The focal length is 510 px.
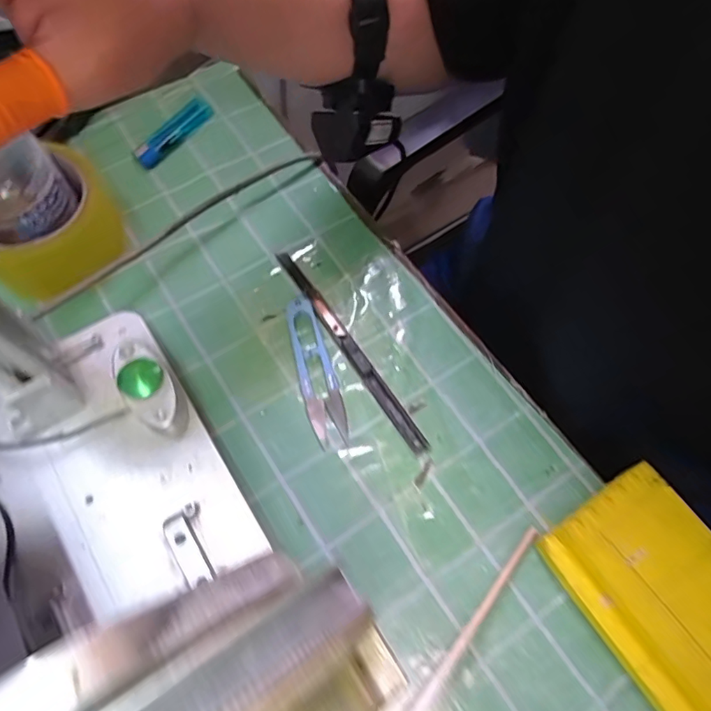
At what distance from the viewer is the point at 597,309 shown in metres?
0.434

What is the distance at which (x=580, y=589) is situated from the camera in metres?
0.284

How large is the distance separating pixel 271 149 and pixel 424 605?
35.5 cm

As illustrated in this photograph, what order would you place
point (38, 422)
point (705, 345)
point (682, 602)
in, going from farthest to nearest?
point (705, 345) > point (38, 422) > point (682, 602)

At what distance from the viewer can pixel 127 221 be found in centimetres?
38.7

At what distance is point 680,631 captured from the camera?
0.858 ft

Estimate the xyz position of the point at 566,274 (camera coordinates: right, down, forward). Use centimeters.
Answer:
(18.6, -7.2, 45.1)

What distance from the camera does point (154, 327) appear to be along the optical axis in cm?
34.8

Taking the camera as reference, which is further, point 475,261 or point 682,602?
point 475,261

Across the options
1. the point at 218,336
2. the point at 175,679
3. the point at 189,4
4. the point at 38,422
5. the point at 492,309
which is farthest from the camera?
the point at 492,309

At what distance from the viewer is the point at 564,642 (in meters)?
0.280

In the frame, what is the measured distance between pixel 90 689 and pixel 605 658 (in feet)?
0.914

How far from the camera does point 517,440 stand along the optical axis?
0.326 meters

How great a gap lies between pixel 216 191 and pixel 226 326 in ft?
0.412

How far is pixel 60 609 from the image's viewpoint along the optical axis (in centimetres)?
25.6

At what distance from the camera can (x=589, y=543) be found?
28.2 centimetres

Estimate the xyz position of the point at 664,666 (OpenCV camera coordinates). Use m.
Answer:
(0.156, 0.157, 0.259)

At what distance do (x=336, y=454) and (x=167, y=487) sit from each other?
3.90 inches

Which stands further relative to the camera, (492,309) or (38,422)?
(492,309)

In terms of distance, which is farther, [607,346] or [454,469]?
[607,346]

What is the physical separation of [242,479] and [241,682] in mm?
218

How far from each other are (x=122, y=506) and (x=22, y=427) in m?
0.075

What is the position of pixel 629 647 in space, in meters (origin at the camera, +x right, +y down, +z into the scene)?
(0.143, 0.153, 0.268)
